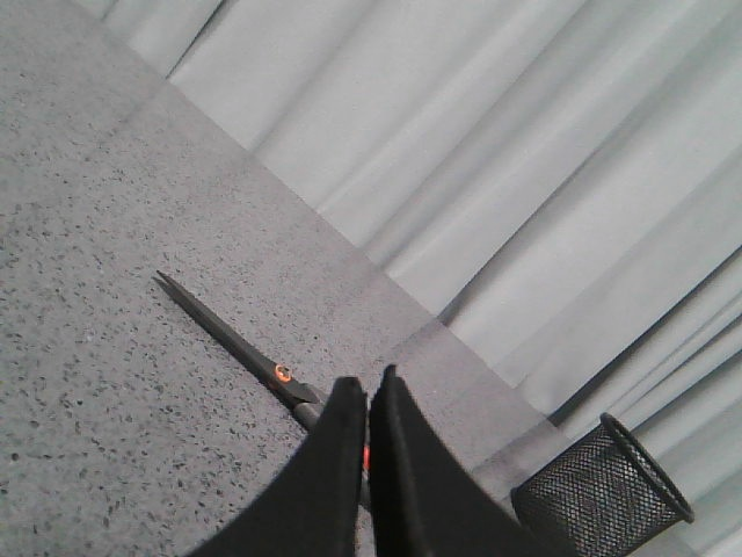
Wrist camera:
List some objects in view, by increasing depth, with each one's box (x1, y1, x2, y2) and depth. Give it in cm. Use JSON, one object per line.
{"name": "black scissors", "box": [155, 270, 327, 431], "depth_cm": 29.5}
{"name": "black mesh cup", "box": [511, 414, 693, 557], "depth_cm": 39.8}
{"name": "white curtain", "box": [79, 0, 742, 557], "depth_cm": 64.2}

